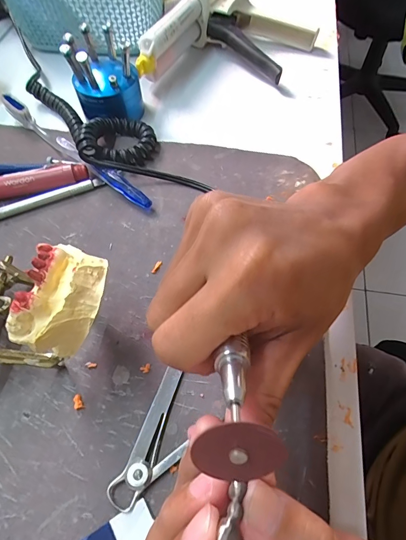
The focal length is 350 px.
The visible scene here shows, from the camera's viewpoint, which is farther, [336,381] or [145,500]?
[336,381]

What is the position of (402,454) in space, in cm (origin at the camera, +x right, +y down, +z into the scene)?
(22.6, 21.0, 39.3)

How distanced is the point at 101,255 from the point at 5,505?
0.156 meters

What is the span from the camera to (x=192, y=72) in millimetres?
385

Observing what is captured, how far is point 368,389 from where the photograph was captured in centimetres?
45.7

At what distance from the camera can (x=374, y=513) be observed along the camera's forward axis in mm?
372

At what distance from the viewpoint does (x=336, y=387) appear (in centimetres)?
21.4

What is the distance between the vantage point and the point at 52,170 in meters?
0.280

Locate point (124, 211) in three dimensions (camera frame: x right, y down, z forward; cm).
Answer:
(-6.3, -4.7, 28.0)

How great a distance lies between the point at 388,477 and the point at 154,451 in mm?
331

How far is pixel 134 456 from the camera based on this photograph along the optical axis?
19.1 cm

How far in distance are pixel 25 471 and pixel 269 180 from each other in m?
0.262

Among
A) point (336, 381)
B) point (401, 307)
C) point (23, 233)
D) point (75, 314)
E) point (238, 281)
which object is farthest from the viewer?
point (401, 307)

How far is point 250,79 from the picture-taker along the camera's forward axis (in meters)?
0.380

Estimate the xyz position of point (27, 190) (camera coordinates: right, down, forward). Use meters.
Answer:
(-0.141, -0.064, 0.282)

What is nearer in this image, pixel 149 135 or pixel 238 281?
pixel 238 281

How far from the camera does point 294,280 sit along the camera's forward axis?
4.91 inches

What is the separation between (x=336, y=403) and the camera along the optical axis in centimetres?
20.9

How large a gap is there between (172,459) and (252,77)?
37.1cm

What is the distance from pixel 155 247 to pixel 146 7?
0.889 feet

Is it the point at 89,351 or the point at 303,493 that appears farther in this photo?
the point at 89,351

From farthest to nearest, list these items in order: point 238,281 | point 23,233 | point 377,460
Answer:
point 377,460 > point 23,233 > point 238,281

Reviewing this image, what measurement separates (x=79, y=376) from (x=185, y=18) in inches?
13.74
